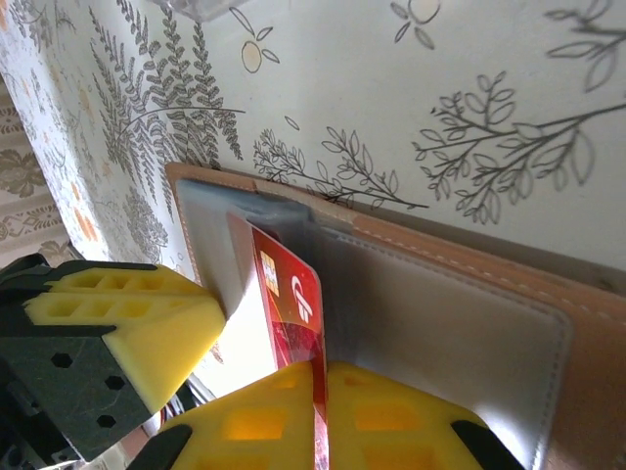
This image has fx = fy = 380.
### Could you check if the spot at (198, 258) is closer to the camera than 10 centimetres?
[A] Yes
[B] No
[B] No

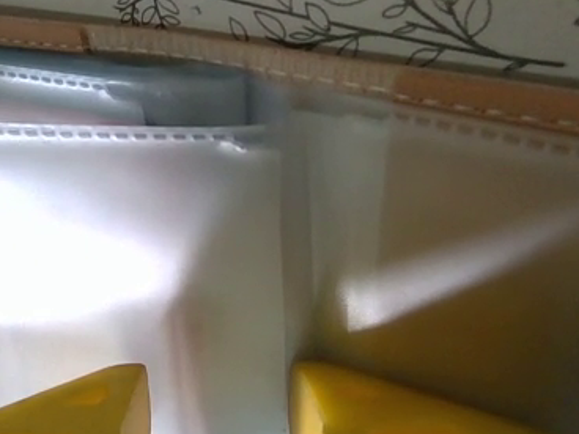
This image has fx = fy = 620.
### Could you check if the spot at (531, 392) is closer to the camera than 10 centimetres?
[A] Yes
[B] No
[A] Yes

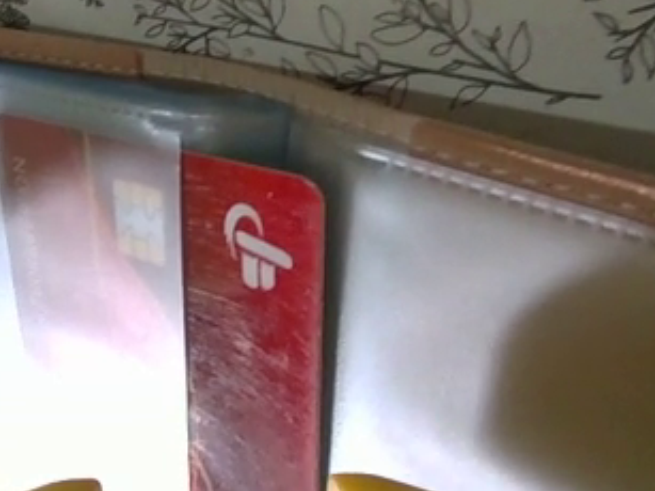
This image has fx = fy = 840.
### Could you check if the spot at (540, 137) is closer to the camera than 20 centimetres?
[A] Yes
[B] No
[A] Yes

